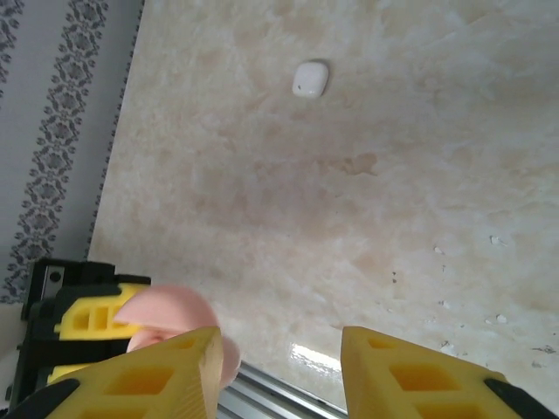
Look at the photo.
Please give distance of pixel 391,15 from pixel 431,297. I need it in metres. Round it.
0.33 m.

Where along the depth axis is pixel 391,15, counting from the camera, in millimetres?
409 mm.

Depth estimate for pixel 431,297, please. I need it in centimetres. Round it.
35 cm.

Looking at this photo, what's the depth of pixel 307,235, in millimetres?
432 mm.

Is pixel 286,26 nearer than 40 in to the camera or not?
Yep.

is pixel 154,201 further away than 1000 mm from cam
Nope.

